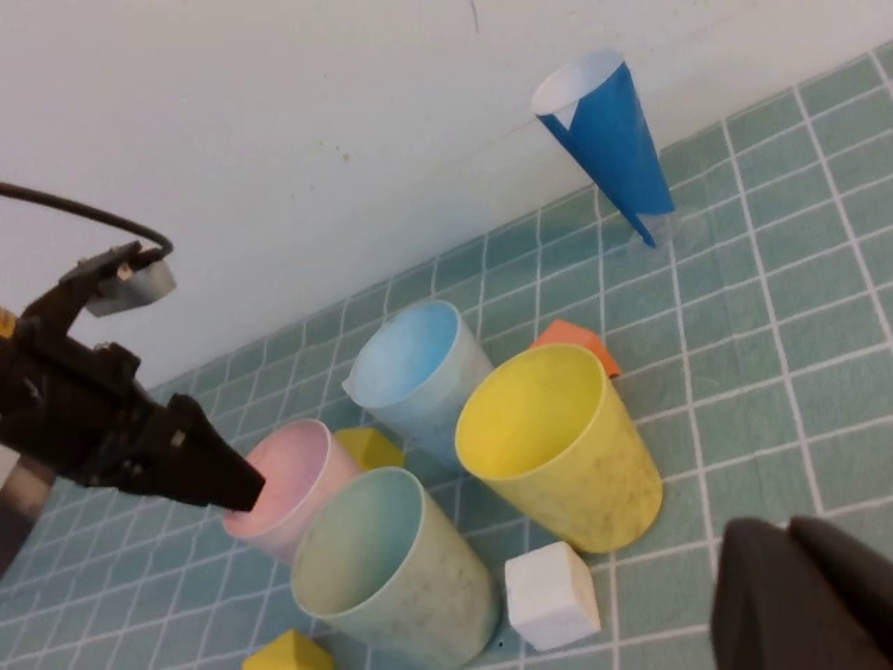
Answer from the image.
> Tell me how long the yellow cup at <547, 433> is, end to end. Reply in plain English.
About 102mm.
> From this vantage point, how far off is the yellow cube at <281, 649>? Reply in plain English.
447mm or so.
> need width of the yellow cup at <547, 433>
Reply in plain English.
My estimate is 68mm.
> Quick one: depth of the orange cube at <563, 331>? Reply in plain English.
About 491mm from the camera.
